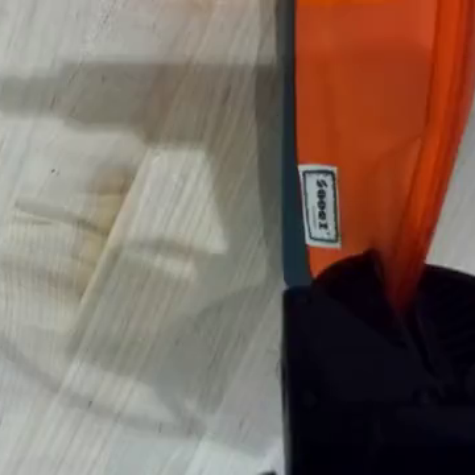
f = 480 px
the orange fabric camera distance ... 18.8 centimetres
the small white label overall length ... 3.5 centimetres
the small white label z distance from camera ... 20.6 centimetres
